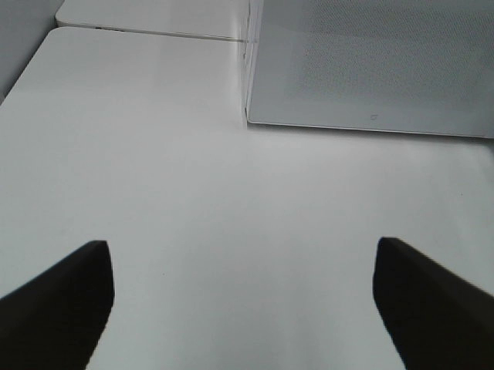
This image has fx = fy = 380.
Is the microwave at (370, 62) higher or lower than the gripper's aim point in the wrist camera, and by what distance in m? Format: JSON Use signs: + is down.
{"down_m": -0.032}

Does the microwave at (370, 62) sit on the left-hand side of the gripper in this picture? Format: JSON
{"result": false}

How far does the hand need to go straight ahead to be even with the microwave at (370, 62) in m? Format: JSON
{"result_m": 0.329}

